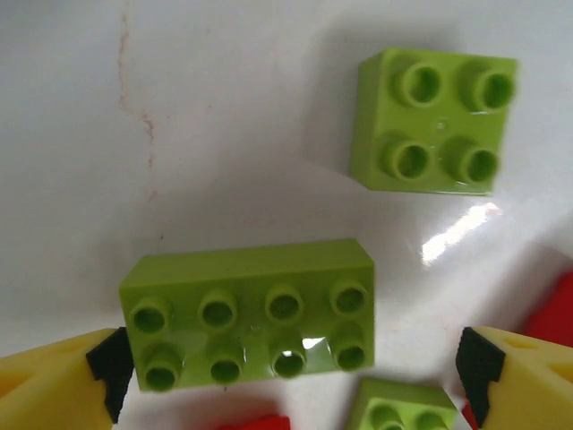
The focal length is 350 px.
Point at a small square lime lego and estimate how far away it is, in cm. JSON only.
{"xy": [436, 121], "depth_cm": 7.9}
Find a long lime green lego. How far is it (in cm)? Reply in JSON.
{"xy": [249, 313], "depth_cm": 8.7}
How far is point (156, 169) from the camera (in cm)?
9.5
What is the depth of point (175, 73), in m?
0.089
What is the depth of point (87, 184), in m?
0.094
